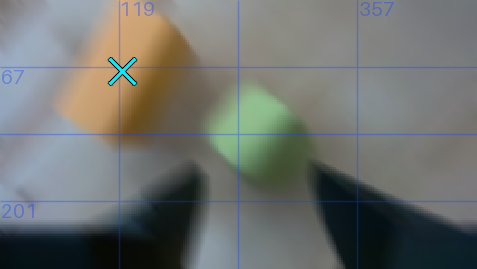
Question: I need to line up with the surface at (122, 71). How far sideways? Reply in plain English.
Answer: Compared with the fingertips, the surface at (122, 71) sits off to the side by 6.2 centimeters left.

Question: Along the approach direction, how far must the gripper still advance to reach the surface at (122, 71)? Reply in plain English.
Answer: Projected onto the approach axis, the distance from the fingertips to the surface at (122, 71) comes to 1.2 centimeters.

